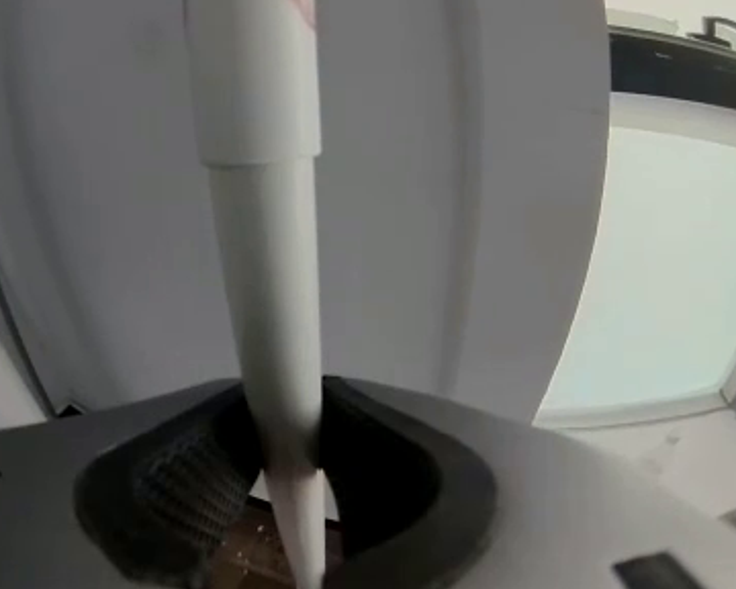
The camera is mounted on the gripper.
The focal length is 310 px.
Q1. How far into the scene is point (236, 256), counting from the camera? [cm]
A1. Approximately 6.1 centimeters.

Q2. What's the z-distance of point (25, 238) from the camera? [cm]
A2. Approximately 34.9 centimeters.

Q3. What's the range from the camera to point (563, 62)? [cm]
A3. Approximately 15.2 centimeters.

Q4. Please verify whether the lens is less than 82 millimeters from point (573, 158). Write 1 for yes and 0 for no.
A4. 0

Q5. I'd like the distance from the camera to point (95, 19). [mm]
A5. Approximately 159 millimeters.

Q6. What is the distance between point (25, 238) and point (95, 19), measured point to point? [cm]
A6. Approximately 44.8 centimeters.

